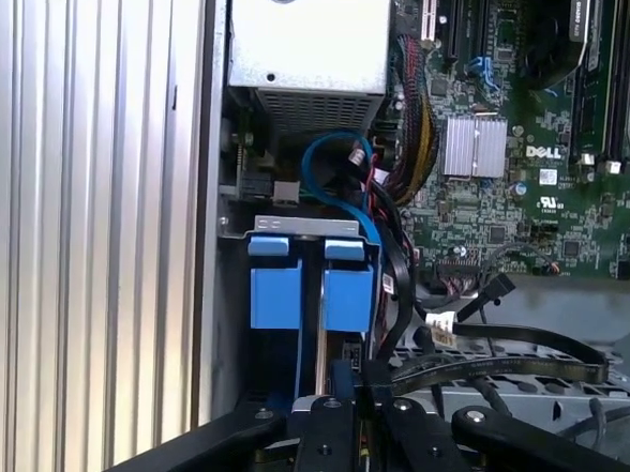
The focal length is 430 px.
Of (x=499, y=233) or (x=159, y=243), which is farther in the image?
(x=159, y=243)

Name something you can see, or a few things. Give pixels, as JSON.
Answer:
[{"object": "blue wire", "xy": [308, 164]}, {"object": "flat black disk wire", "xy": [494, 360]}]

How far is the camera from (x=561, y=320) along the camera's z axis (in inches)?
12.90

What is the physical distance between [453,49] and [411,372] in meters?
0.228

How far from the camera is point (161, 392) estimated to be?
338 millimetres

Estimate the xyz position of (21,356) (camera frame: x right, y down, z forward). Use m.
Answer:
(-0.235, 0.097, 0.338)

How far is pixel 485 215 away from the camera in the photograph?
1.026ft

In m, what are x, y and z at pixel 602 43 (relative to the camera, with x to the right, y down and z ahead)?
(0.195, -0.131, 0.284)

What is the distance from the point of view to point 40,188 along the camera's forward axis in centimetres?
33.5

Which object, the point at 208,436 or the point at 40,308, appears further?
the point at 40,308

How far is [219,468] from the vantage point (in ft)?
0.310

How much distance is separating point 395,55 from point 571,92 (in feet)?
0.519

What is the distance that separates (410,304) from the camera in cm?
21.3

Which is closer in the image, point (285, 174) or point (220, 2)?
point (220, 2)

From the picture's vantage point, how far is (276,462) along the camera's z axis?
102 millimetres

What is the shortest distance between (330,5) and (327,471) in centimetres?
16.1

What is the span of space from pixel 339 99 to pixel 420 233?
164mm

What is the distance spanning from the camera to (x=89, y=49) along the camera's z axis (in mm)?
333
